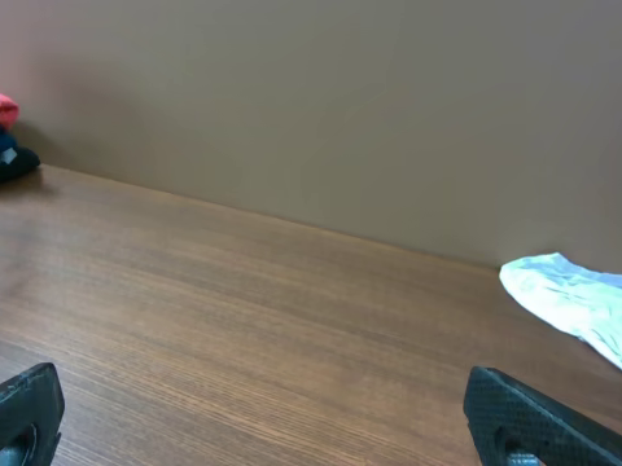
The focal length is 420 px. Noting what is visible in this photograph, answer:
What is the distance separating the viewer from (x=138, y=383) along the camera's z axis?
1.046 feet

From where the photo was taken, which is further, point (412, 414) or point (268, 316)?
point (268, 316)

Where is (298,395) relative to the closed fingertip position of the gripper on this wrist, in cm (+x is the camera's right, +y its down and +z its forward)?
(-0.2, 9.6, 24.3)

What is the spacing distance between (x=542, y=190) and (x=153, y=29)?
0.56 m

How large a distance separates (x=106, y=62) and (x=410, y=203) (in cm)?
49.9

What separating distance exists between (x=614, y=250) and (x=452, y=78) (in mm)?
299

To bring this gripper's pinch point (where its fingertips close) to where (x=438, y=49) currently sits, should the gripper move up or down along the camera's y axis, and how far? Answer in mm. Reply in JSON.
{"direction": "up", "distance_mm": 252}

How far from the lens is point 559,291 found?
546 millimetres

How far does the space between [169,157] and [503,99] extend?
0.48 metres

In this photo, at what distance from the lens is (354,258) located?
0.57 m

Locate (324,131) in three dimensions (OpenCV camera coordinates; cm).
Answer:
(1.7, -14.0, 58.1)

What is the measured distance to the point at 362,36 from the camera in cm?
52.3

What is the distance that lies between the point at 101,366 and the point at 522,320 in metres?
0.44

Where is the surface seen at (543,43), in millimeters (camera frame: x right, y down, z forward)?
(256, -210, 486)

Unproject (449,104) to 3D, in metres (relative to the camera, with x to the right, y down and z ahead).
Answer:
(0.168, -0.159, 0.533)

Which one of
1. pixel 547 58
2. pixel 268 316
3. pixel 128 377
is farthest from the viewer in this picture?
pixel 547 58

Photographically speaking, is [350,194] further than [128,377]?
Yes

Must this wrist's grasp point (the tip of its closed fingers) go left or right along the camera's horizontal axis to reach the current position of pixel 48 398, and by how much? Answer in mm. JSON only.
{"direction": "left", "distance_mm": 47}

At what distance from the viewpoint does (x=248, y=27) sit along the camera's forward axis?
0.55 m

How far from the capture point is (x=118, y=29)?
23.16 inches

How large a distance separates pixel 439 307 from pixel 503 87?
0.882 feet

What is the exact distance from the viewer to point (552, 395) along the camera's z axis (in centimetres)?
39.0

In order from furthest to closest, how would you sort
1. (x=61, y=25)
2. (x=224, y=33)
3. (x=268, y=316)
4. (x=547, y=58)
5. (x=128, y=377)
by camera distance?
(x=61, y=25)
(x=224, y=33)
(x=547, y=58)
(x=268, y=316)
(x=128, y=377)

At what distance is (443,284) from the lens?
54.5 centimetres

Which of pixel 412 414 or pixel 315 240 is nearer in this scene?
pixel 412 414

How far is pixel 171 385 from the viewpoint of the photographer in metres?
0.32

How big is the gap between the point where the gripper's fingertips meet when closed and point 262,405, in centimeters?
24.9
